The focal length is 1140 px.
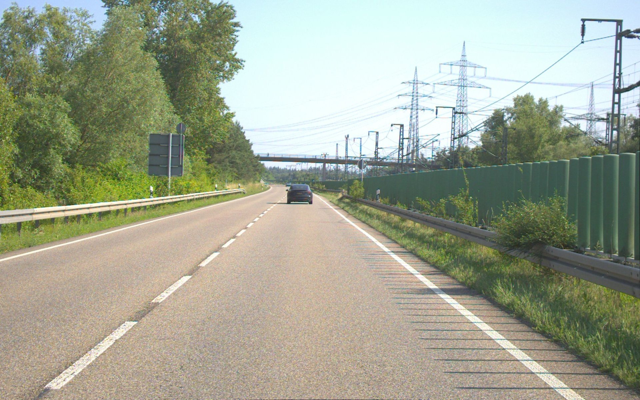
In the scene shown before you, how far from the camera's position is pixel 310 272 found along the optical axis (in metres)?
19.2

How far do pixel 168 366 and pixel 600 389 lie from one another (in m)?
3.49

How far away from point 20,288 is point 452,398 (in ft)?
29.5

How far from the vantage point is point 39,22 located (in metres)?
62.3

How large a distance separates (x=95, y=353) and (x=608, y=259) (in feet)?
24.0

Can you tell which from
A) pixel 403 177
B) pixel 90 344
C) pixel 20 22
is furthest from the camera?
pixel 20 22

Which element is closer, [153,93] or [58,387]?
[58,387]

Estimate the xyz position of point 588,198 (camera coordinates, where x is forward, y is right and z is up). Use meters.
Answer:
(15.16, 3.60, -0.04)

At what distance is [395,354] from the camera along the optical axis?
33.4 ft

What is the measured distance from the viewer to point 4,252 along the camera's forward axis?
2294 centimetres

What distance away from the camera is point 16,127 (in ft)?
111

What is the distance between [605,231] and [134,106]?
5097cm

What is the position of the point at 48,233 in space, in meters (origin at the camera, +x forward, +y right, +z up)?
(30.10, -7.09, -0.99)

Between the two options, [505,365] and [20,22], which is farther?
[20,22]

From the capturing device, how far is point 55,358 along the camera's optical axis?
9.71 meters

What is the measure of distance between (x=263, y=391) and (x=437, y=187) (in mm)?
25507

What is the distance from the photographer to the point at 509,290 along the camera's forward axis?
48.9 ft

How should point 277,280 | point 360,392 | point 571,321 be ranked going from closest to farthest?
point 360,392 < point 571,321 < point 277,280

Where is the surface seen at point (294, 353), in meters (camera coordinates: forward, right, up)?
(10.26, -0.21, -1.40)

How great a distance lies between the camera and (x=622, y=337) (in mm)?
10429

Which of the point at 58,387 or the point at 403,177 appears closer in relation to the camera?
the point at 58,387

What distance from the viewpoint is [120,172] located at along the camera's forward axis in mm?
58435

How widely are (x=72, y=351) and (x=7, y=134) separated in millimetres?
25119
